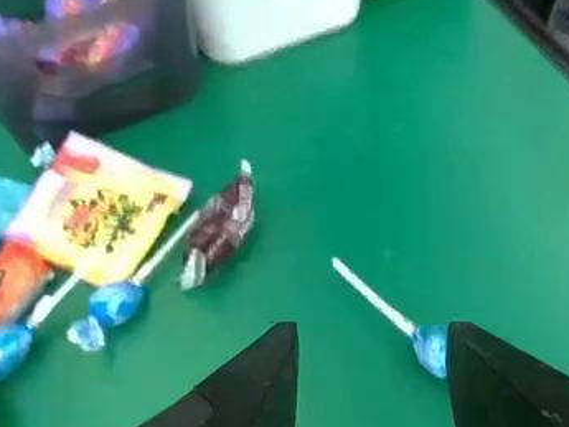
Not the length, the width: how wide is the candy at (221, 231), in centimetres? About 2.5 cm.
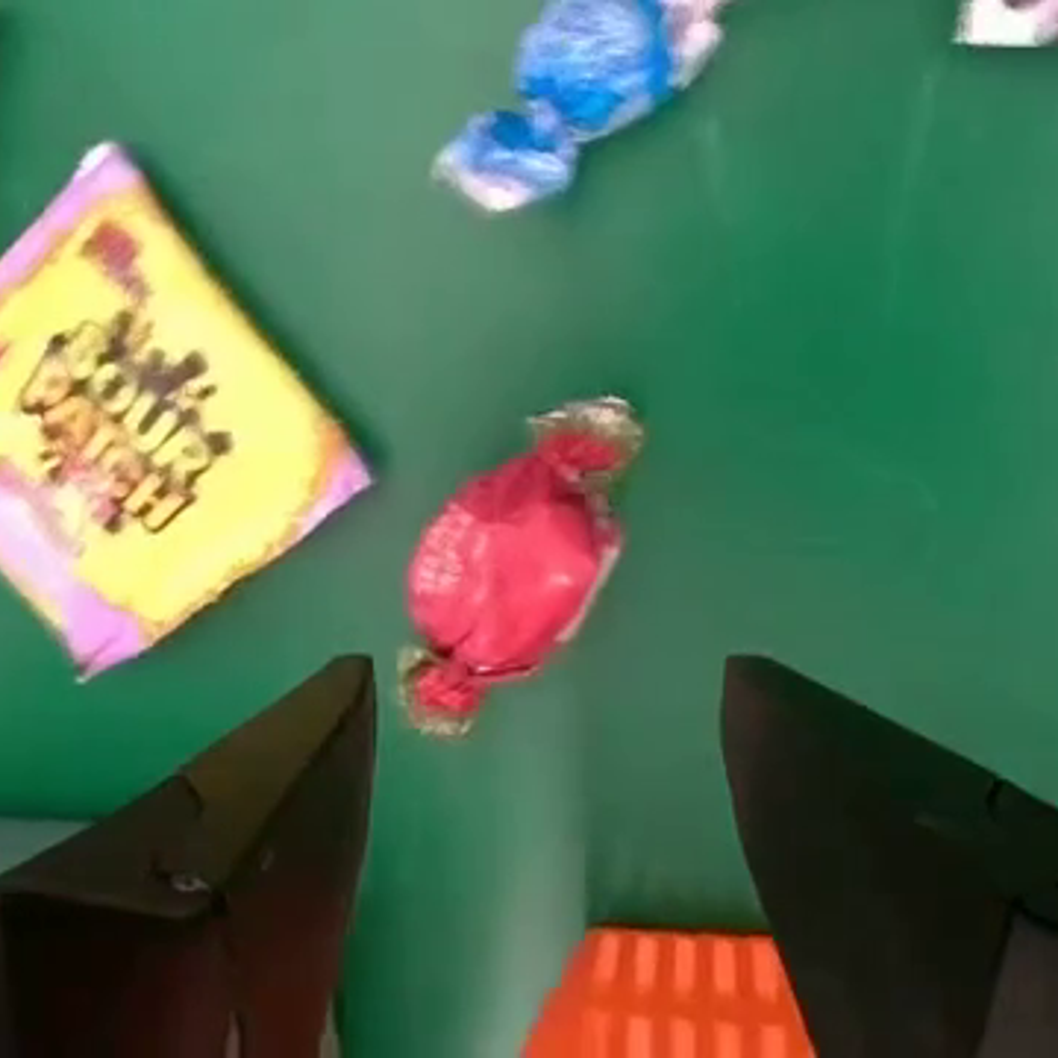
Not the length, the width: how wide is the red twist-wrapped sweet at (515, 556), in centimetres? About 3.0 cm.
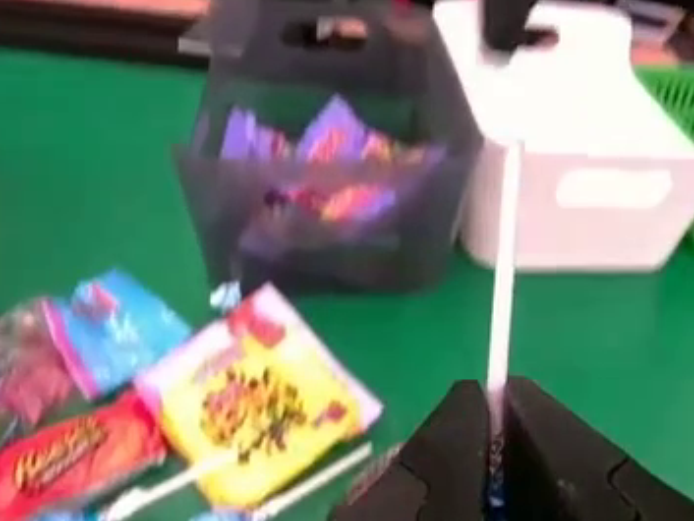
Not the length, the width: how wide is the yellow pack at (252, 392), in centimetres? About 7.1 cm.
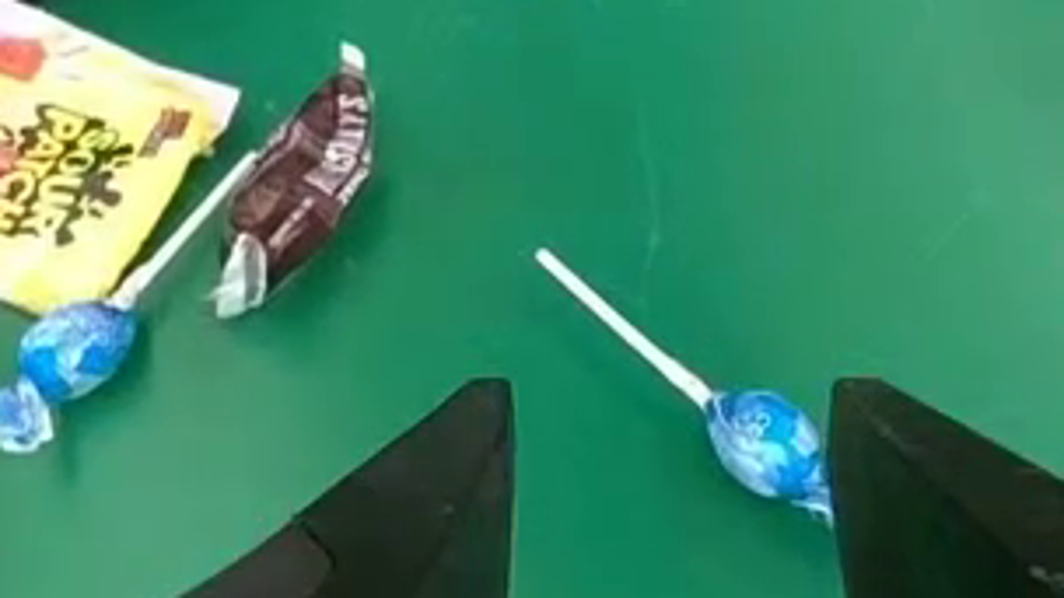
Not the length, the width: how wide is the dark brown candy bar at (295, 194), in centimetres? About 2.3 cm.
